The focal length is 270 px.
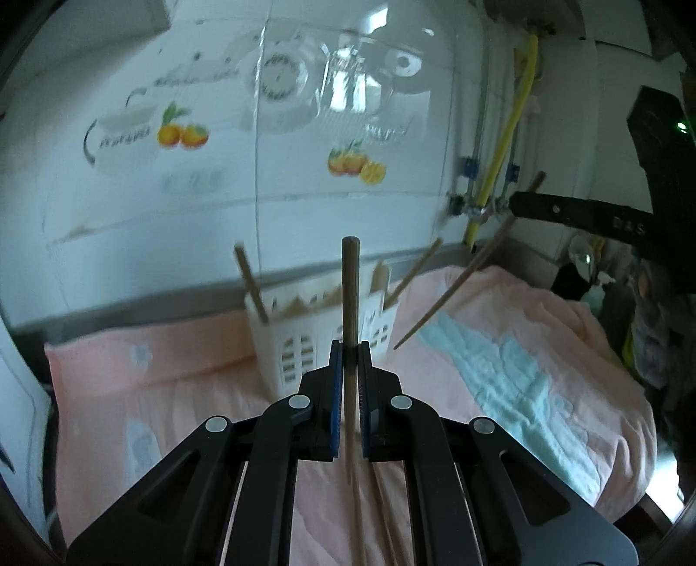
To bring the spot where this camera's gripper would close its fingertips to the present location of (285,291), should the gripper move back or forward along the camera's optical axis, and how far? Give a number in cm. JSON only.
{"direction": "forward", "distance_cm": 17.7}

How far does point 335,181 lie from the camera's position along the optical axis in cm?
36.4

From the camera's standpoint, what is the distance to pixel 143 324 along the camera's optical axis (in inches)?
11.20

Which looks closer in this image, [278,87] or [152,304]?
[278,87]

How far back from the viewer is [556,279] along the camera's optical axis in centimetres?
53.3

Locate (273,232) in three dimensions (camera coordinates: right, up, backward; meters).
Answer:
(-0.106, 0.068, -0.358)

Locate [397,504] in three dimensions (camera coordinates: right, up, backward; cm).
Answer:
(5.0, -23.5, -20.7)

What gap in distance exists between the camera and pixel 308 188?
1.150 ft

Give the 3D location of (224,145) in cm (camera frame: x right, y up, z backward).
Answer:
(-15.2, 16.4, -26.7)

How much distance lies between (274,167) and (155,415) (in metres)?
0.369

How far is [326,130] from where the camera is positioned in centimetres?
31.9

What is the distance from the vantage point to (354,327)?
0.121m

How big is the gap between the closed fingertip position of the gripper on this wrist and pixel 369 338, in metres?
0.217

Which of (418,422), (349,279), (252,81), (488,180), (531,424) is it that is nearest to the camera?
(418,422)

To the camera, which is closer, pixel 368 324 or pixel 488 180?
pixel 368 324

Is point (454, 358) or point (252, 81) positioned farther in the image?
point (454, 358)

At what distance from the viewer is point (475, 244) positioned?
0.575 meters

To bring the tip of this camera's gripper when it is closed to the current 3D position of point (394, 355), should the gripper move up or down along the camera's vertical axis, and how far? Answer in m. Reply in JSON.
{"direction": "down", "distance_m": 0.084}

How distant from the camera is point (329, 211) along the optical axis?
38.3 centimetres

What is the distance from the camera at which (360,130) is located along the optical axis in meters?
0.341

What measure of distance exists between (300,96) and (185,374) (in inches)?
16.23

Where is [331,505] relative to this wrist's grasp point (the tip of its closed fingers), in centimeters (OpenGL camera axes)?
(-2.0, -19.5, -7.4)

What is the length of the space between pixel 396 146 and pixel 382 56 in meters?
0.151

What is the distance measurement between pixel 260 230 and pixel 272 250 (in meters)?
0.037

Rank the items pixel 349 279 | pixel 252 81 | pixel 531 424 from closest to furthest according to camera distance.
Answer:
pixel 349 279 < pixel 252 81 < pixel 531 424

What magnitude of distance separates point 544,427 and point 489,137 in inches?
21.82

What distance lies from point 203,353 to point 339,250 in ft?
0.858
